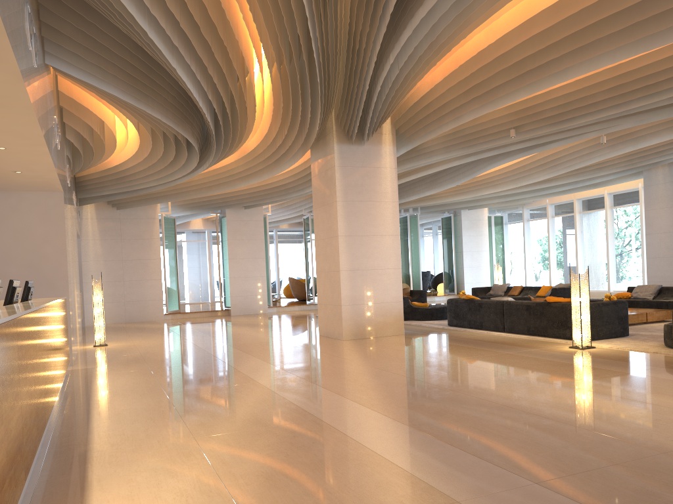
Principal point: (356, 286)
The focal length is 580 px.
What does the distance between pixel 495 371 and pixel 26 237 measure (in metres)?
6.83

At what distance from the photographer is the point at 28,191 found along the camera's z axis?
846 centimetres

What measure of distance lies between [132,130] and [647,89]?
31.9 ft

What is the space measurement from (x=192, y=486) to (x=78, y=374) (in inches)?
209

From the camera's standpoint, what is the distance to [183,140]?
10.1 meters

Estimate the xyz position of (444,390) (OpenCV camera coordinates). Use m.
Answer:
(0.86, 1.03, 5.72)

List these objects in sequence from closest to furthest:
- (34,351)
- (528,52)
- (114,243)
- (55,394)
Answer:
1. (34,351)
2. (55,394)
3. (528,52)
4. (114,243)

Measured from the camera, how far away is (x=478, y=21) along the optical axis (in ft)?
21.6

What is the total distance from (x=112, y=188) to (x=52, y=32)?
361 inches

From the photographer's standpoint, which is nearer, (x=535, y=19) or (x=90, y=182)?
(x=535, y=19)

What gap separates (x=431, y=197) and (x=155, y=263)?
934 cm

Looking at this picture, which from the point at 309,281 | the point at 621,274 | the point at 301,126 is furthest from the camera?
the point at 309,281

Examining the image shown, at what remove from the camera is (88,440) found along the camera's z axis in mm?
4442

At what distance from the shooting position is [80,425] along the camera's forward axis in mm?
4940

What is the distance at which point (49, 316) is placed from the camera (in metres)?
5.05

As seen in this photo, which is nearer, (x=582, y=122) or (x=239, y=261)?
(x=582, y=122)

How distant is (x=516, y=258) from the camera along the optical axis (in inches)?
948

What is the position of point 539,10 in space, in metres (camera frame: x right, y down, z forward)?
(1.97, -2.97, 6.29)

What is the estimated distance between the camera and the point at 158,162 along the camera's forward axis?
1283 centimetres

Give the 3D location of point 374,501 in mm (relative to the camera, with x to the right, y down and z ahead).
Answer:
(91, 1114, 3008)

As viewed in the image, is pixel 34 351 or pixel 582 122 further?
pixel 582 122

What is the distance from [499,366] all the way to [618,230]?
14472 mm

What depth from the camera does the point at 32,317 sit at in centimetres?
375
